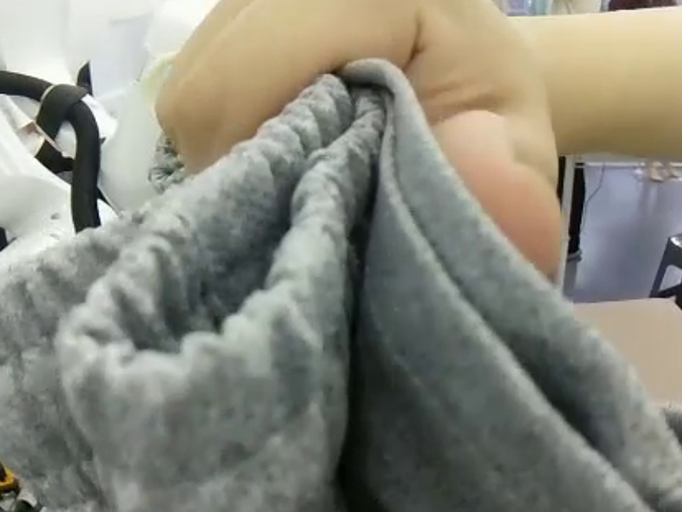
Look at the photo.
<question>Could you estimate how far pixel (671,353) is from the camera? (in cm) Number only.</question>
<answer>73</answer>
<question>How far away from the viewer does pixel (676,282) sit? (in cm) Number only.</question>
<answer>226</answer>
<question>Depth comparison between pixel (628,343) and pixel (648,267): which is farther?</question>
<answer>pixel (648,267)</answer>
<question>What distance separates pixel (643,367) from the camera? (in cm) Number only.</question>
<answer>71</answer>
